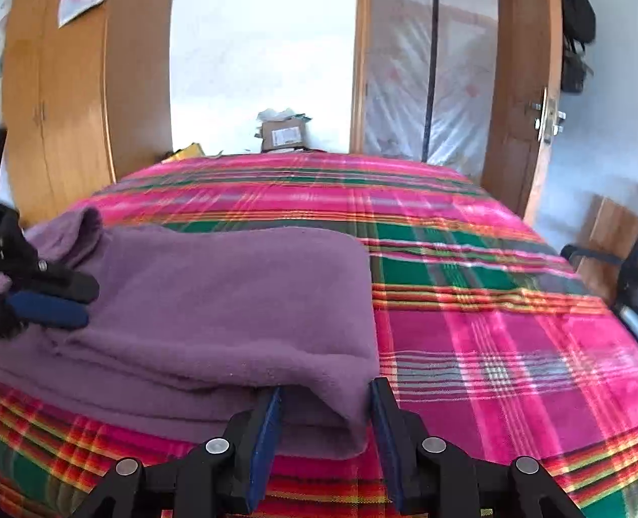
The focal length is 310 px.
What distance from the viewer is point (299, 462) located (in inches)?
4.05

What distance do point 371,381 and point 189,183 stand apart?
490mm

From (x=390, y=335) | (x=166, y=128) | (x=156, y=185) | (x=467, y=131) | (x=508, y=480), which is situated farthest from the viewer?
(x=467, y=131)

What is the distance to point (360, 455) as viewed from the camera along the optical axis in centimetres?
10.5

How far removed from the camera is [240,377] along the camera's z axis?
0.112m

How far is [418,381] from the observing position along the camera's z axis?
5.52 inches

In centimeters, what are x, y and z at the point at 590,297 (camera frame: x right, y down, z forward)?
(25.5, 2.5, 21.0)

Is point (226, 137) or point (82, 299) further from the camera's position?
point (226, 137)

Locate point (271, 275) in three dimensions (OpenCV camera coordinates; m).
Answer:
(-0.026, 0.009, 0.174)

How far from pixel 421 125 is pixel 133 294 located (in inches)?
72.82

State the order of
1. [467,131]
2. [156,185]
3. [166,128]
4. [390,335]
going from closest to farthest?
[390,335]
[156,185]
[166,128]
[467,131]

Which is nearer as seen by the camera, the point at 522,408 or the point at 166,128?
the point at 522,408

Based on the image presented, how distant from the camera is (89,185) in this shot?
103.9 centimetres

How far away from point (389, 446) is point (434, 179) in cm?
54.2

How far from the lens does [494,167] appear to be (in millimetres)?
1492

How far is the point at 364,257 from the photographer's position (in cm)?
19.8

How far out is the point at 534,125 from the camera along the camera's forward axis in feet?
2.440

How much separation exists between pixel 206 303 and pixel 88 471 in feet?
0.364

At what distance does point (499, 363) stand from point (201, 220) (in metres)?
0.316

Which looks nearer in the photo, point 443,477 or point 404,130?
point 443,477

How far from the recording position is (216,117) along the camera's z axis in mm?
1451

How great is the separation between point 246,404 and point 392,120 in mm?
1837

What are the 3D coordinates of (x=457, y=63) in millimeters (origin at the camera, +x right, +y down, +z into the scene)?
(781, -1193, 1449)
